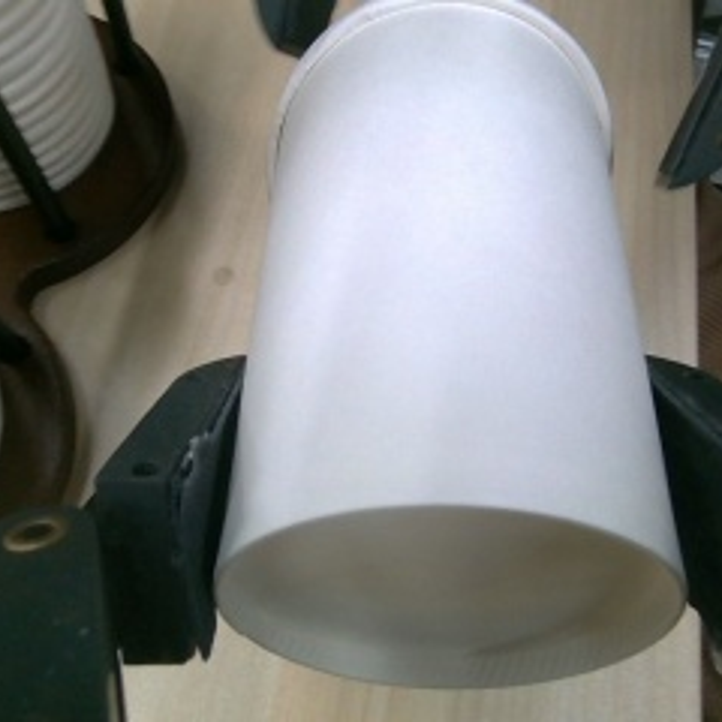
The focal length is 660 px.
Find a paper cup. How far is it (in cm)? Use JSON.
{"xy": [446, 347], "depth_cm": 6.6}
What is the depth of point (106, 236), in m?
0.190
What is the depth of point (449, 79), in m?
0.086
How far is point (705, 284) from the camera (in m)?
0.285
